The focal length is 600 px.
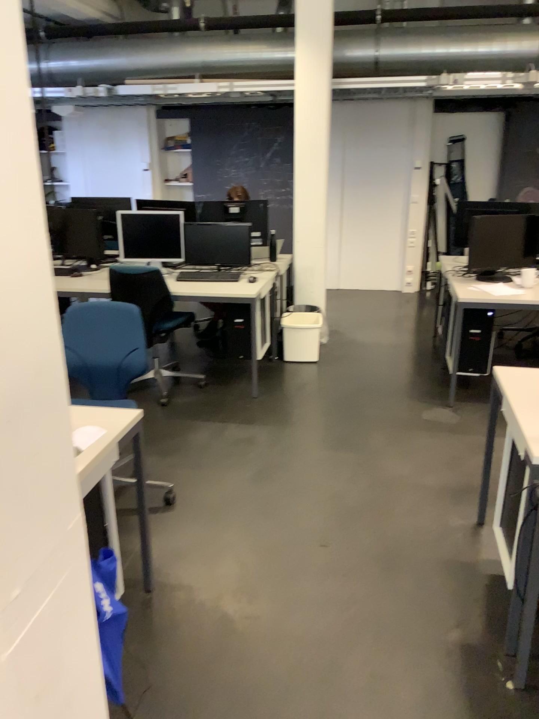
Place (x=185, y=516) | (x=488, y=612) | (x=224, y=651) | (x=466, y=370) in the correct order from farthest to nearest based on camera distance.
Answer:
(x=466, y=370)
(x=185, y=516)
(x=488, y=612)
(x=224, y=651)

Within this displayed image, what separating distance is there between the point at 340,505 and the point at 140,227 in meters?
2.64

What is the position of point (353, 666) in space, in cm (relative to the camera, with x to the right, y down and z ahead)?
(27, 100, 190)

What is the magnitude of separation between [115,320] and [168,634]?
1418 millimetres

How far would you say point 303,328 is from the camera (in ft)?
15.6

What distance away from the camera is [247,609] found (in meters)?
2.15

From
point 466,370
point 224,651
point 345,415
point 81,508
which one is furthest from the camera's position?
point 466,370

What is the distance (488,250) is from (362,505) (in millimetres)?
2349

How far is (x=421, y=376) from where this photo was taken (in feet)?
14.5

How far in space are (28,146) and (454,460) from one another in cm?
278

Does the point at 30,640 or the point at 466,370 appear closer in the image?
the point at 30,640

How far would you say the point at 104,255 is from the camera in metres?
4.52

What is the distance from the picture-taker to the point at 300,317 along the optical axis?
4.79 metres

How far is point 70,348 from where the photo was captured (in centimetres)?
282

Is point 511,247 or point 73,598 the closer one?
point 73,598

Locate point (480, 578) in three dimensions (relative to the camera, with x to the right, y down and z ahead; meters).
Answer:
(0.82, 0.88, 2.31)

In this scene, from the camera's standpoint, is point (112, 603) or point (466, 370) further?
point (466, 370)

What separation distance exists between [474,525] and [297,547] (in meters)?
0.80

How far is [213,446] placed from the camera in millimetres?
3395

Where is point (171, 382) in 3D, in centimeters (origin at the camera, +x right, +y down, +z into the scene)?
(-67, 21, 412)

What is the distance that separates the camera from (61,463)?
45.9 inches

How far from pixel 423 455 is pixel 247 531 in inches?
45.9

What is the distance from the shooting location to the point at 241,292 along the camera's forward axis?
4.04 metres
